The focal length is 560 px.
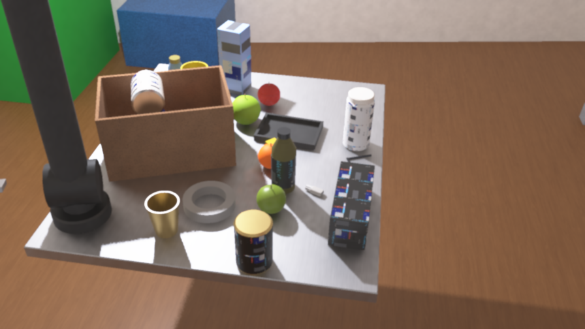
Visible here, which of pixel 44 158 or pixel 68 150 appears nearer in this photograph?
pixel 68 150

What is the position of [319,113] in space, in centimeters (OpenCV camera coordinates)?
(7.6, -14.4, 156.0)

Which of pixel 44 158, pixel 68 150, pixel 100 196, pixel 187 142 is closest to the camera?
pixel 68 150

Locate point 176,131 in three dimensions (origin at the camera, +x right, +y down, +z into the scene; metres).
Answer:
(-0.263, -0.075, 1.262)

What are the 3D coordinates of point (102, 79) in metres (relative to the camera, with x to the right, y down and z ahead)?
(-0.462, -0.207, 1.351)

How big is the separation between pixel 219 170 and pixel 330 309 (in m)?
0.875

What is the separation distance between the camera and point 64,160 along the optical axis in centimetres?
107.8

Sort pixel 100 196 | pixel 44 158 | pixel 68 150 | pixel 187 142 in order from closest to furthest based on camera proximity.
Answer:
pixel 68 150
pixel 100 196
pixel 187 142
pixel 44 158

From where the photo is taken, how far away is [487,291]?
207.0 cm

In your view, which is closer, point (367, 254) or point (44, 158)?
point (367, 254)

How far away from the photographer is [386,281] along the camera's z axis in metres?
2.097

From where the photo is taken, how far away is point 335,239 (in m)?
1.140

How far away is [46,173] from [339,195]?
0.595 metres

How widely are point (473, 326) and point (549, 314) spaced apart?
29.2 centimetres

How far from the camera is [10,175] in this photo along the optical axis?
8.356ft

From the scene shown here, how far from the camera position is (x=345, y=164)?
4.107ft

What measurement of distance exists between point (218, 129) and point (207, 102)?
7.78 inches

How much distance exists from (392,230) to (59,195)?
1509 millimetres

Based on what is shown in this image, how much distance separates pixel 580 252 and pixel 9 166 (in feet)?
8.298

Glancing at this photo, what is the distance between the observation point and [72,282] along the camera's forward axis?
205.8 centimetres

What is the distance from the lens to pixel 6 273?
6.842 ft

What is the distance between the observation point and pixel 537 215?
7.905ft

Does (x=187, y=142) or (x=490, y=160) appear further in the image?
(x=490, y=160)
